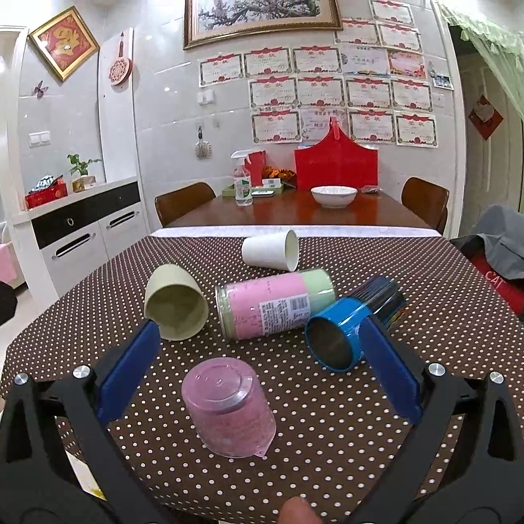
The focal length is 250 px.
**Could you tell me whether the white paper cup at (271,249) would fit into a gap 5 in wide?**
Yep

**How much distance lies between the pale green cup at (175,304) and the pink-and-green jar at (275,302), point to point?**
Close to 0.147 m.

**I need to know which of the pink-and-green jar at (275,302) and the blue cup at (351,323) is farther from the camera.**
The pink-and-green jar, by depth.

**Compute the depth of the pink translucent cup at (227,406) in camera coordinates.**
0.132 m.

